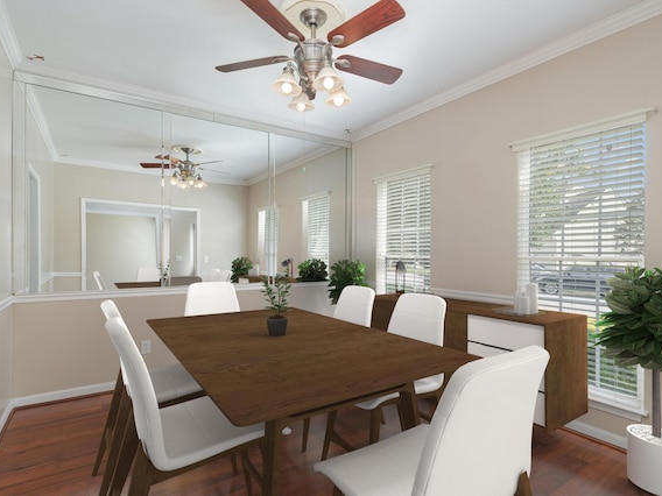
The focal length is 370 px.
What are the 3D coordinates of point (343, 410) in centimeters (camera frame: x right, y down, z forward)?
(10, 131, 295)

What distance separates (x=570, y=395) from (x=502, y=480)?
5.87 ft

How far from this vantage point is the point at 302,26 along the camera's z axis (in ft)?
7.41

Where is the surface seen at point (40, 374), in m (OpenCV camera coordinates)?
(-2.40, 1.04, 2.98)

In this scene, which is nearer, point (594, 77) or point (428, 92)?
point (594, 77)

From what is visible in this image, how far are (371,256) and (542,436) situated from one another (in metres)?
2.50

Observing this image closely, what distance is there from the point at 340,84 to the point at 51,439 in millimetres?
2950

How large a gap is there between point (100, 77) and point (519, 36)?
3.41 m

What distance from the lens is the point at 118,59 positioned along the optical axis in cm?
290

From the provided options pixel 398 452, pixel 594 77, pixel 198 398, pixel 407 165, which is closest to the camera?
pixel 398 452

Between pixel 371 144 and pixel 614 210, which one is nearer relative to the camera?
pixel 614 210

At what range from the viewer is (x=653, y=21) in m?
2.31

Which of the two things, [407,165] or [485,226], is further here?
[407,165]

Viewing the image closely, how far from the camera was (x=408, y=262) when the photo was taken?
4088 mm

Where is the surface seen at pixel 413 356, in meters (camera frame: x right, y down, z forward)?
(0.35, 0.46, 1.56)

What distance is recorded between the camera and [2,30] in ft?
7.99

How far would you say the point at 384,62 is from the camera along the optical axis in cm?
297

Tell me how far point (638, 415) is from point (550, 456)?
24.3 inches

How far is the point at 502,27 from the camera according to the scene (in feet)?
8.34

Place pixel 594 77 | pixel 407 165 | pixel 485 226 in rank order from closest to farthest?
pixel 594 77 → pixel 485 226 → pixel 407 165

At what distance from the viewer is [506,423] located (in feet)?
3.29

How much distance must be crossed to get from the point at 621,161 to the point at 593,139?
247mm

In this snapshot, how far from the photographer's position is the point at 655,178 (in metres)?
2.31
